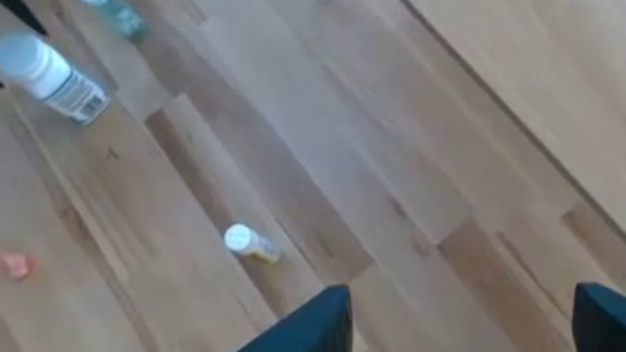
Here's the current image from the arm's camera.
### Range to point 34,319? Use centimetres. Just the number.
50.8

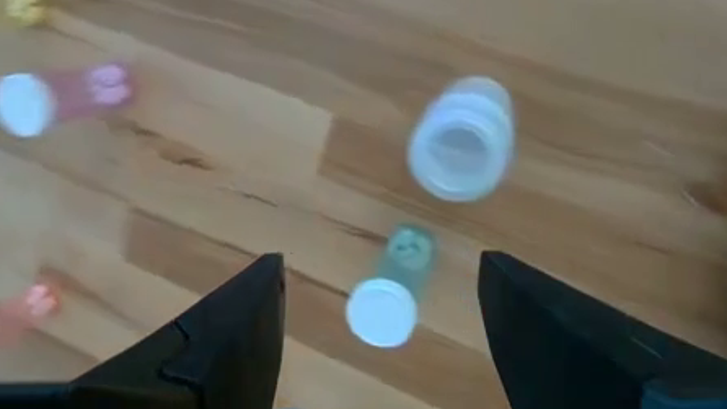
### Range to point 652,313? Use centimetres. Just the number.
23.7

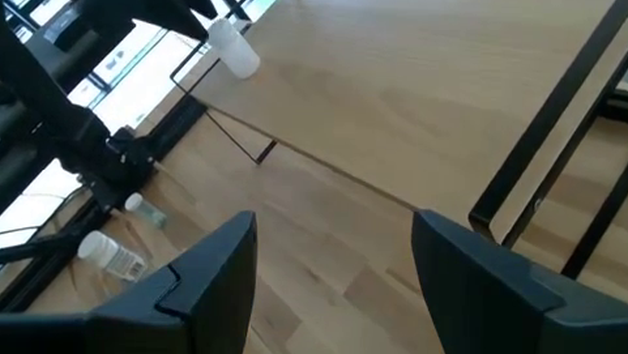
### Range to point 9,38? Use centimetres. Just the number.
51.8

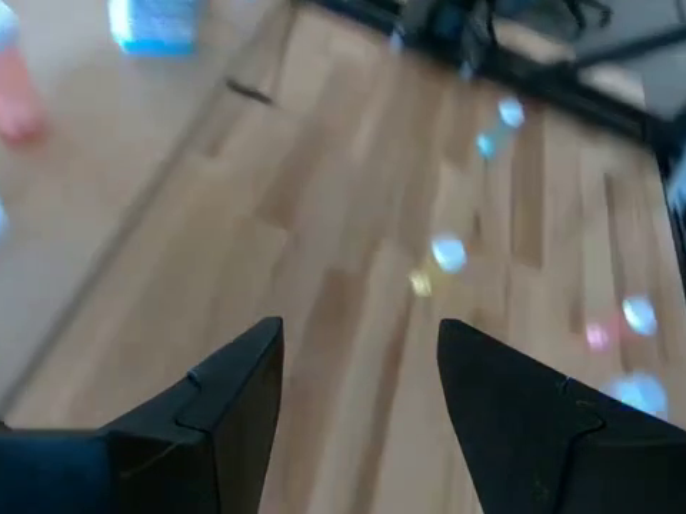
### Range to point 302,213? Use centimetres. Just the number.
44.2

